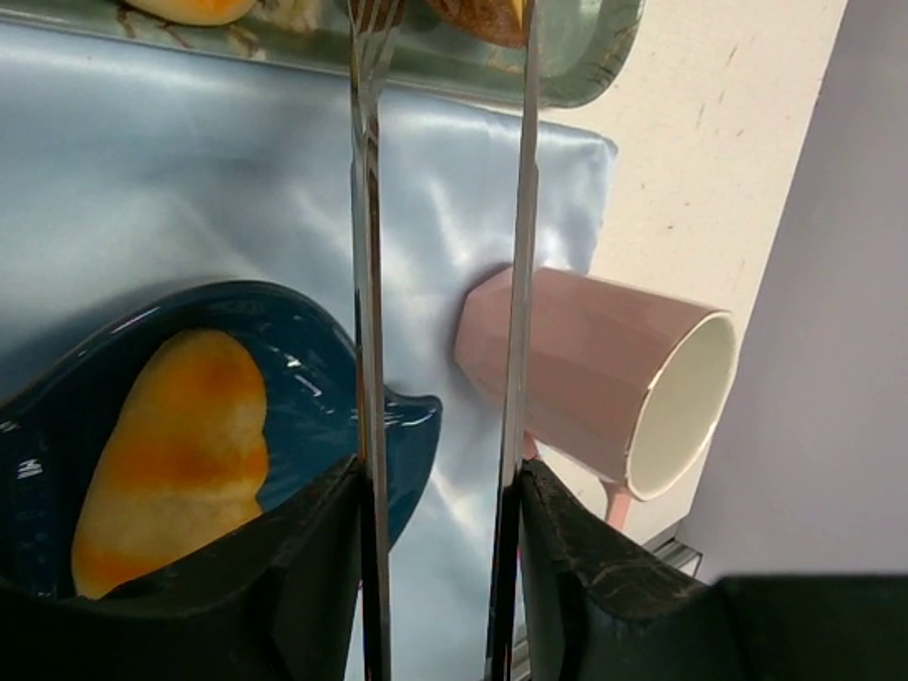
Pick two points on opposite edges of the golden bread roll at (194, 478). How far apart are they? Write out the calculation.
Real size ≈ 4.7 cm
Endpoints: (105, 447), (255, 500)
Size in pixels = √((255 - 105)² + (500 - 447)²) = 159 px
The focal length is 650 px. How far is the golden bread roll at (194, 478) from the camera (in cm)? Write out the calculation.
Distance from the camera = focal length · real size / size in pixels = 650 · 4.7 / 159 = 19.2 cm
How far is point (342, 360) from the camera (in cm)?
23.6
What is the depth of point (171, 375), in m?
0.191
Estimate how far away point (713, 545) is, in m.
0.731
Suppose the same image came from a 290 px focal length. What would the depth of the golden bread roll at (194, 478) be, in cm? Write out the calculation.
Distance from the camera = focal length · real size / size in pixels = 290 · 4.7 / 159 = 8.6 cm
